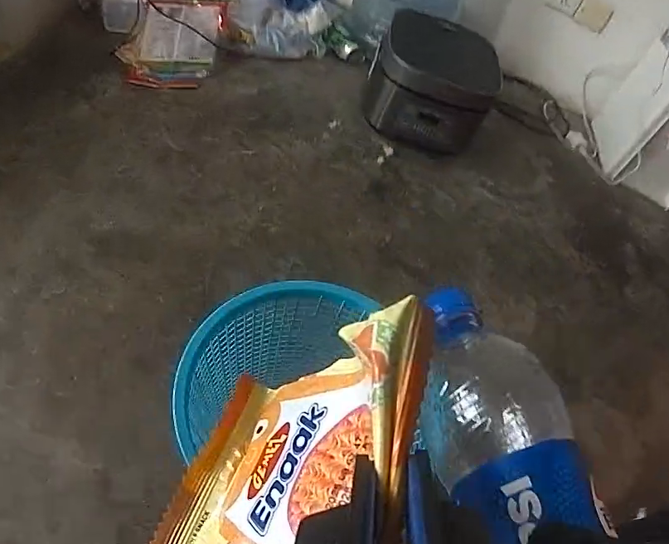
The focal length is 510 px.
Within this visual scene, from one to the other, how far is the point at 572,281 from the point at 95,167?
0.923 meters

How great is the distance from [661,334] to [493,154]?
552mm

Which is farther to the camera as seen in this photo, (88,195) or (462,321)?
(88,195)

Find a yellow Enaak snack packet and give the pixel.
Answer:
[291,455]

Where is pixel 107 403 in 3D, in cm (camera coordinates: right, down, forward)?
(-30.2, 16.2, 60.8)

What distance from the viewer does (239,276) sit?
0.762m

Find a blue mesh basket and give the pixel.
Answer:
[249,347]

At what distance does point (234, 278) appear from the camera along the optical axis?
0.759 m

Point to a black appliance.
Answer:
[432,82]

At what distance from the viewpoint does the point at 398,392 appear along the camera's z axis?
0.119 m

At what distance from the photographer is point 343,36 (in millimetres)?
1133

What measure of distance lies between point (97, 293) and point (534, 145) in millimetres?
1023

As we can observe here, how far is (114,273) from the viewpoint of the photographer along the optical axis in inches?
28.15

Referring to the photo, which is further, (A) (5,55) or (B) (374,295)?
(A) (5,55)

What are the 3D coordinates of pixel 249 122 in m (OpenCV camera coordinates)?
(-0.168, -0.294, 0.958)

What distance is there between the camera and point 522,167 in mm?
1104

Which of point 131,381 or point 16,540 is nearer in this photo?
point 16,540

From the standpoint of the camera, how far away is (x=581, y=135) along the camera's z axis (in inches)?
49.88

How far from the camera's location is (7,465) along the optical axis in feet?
1.721

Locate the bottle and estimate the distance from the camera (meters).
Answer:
[506, 430], 0.170 meters
